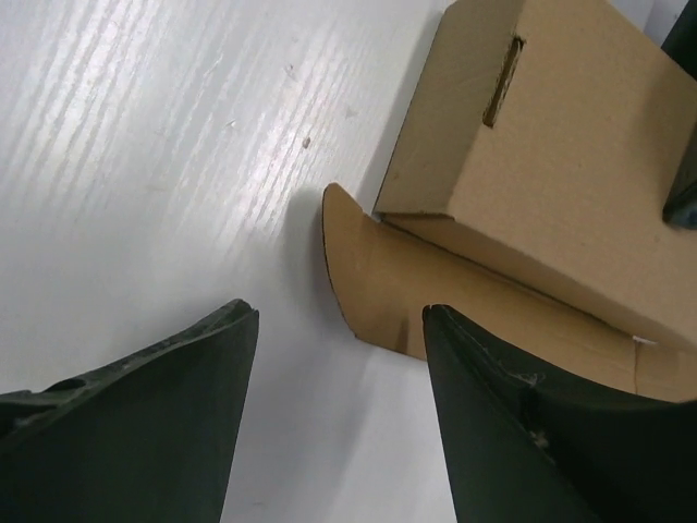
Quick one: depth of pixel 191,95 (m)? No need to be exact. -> 0.14 m
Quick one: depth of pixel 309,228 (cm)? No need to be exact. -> 16 cm
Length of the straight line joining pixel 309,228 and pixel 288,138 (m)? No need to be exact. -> 0.03 m
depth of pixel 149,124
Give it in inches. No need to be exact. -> 5 in
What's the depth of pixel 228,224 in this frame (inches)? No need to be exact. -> 6 in
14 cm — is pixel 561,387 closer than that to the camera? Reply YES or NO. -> YES
